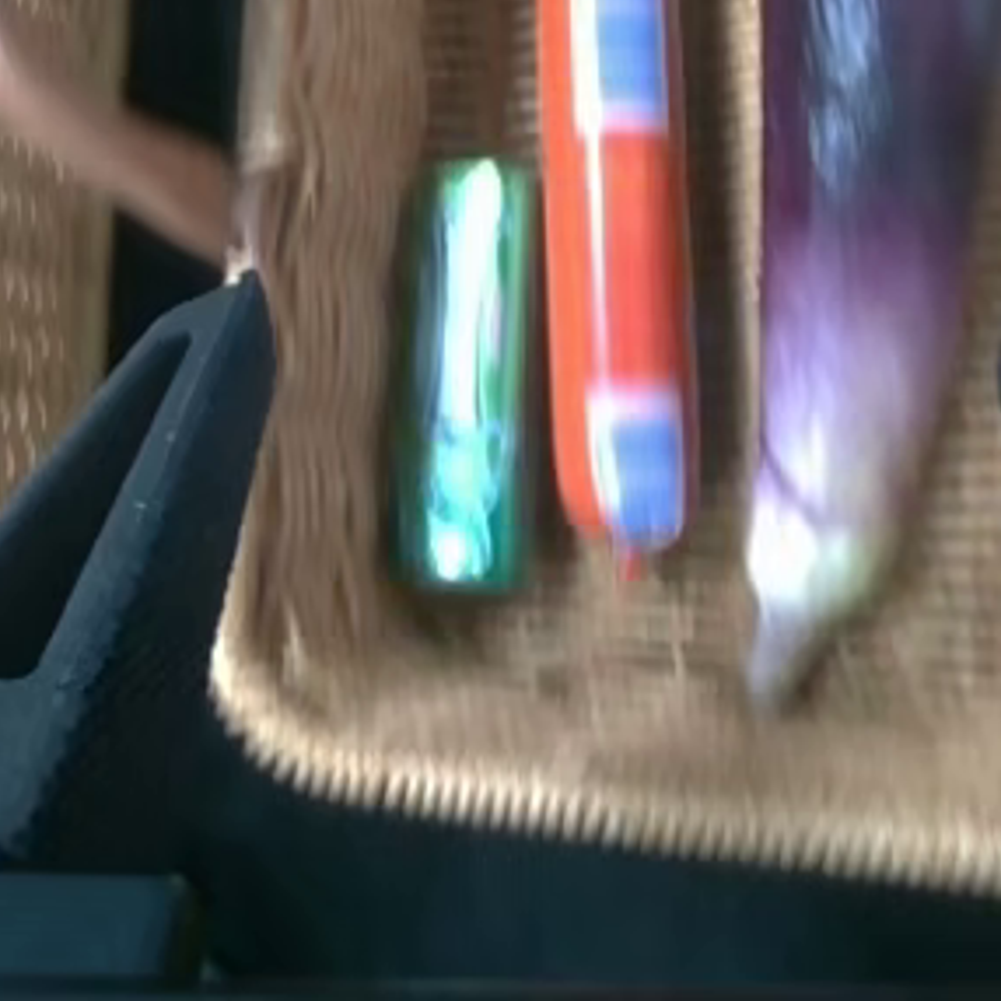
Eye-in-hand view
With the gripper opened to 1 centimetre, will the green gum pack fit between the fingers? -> No.
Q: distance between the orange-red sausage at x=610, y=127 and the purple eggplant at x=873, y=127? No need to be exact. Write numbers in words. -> Five centimetres.
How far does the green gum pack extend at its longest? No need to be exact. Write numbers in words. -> Nine centimetres.
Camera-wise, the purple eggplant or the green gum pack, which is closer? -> The purple eggplant.
